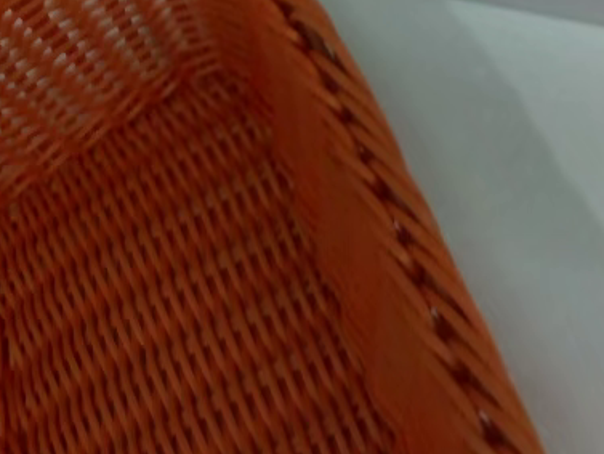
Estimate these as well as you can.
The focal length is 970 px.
(1) At what distance from the camera does the spot at pixel <143, 50> appear?
Solution: 361 millimetres.
(2) Checking: how far is the spot at pixel <563, 89> from the spot at pixel <567, 369>?
Solution: 91 millimetres.
(3) Compare the spot at pixel <555, 347> with the spot at pixel <169, 125>: which one is closer to the camera?
Solution: The spot at pixel <555, 347>.
